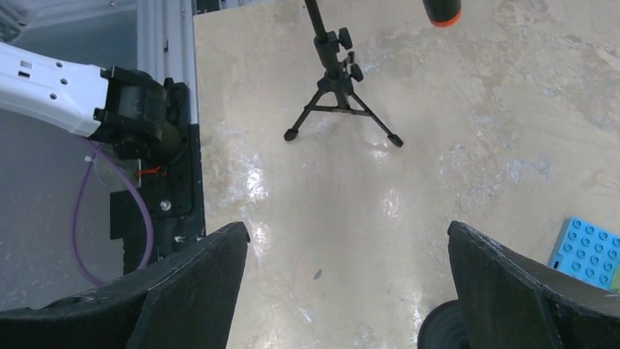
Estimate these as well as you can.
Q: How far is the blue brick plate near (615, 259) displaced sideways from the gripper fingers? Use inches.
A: Right 12.4 in
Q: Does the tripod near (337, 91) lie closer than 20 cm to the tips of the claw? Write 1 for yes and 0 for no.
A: 0
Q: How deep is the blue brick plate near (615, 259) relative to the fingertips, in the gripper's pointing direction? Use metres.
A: 0.158 m
